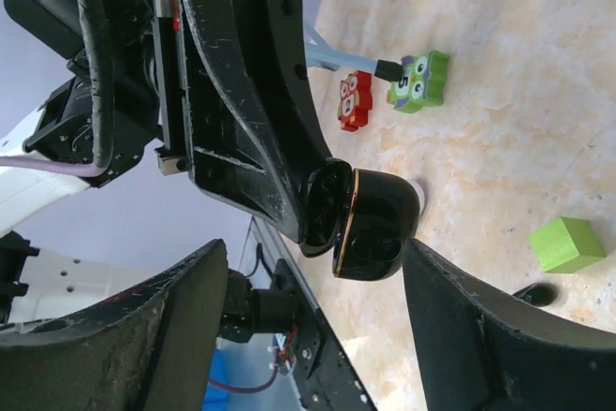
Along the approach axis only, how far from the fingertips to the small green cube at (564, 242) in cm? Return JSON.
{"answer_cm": 4.5}
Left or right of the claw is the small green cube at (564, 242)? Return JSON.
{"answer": "right"}
